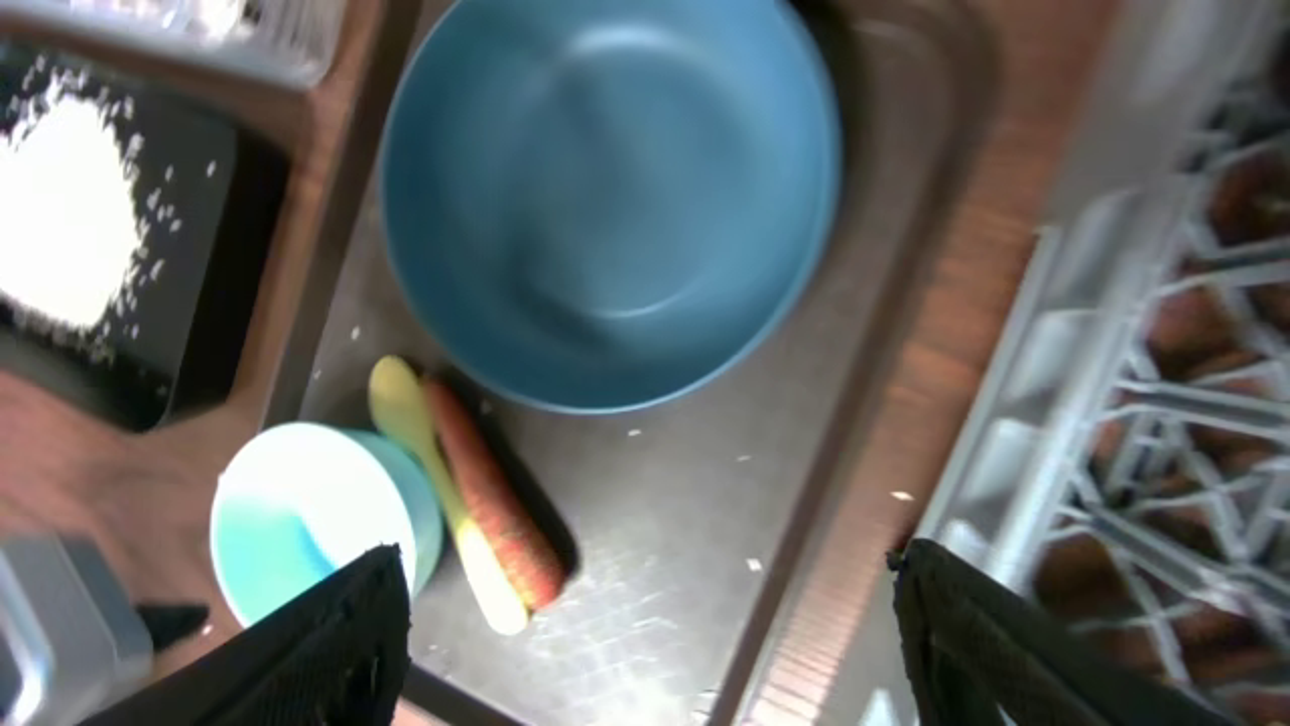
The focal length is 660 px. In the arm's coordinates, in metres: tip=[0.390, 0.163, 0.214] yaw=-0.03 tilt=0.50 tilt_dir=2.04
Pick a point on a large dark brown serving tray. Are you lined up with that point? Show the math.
Large dark brown serving tray: at (688, 485)
Spot straight below the gripper: (759, 436)
Error right in the image ≈ -0.033 m
Error up in the image ≈ -0.025 m
Image right, in the arm's axes = (cos(yaw), sin(yaw)) = (cos(-0.03), sin(-0.03)) = (1.000, -0.030)
Image up, in the arm's axes = (-sin(yaw), cos(yaw)) = (0.030, 1.000)
Move = error right · image right + error up · image up = -0.033 · (1.000, -0.030) + (-0.025) · (0.030, 1.000) = (-0.034, -0.024) m
New position = tip + move = (0.390, 0.163) + (-0.034, -0.024) = (0.356, 0.139) m
Distance to move = √((-0.034)² + (-0.024)²) = 0.042 m
Lined up (within 0.02 m)? 0.042 ≥ 0.02, so no
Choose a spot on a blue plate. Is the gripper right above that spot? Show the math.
Blue plate: at (611, 150)
Spot straight below the gripper: (759, 436)
Error right in the image ≈ -0.071 m
Error up in the image ≈ 0.137 m
Image right, in the arm's axes = (cos(yaw), sin(yaw)) = (cos(-0.03), sin(-0.03)) = (1.000, -0.030)
Image up, in the arm's axes = (-sin(yaw), cos(yaw)) = (0.030, 1.000)
Move = error right · image right + error up · image up = -0.071 · (1.000, -0.030) + 0.137 · (0.030, 1.000) = (-0.067, 0.139) m
New position = tip + move = (0.390, 0.163) + (-0.067, 0.139) = (0.323, 0.302) m
Distance to move = √((-0.067)² + 0.139²) = 0.154 m
Lined up (within 0.02 m)? 0.154 ≥ 0.02, so no
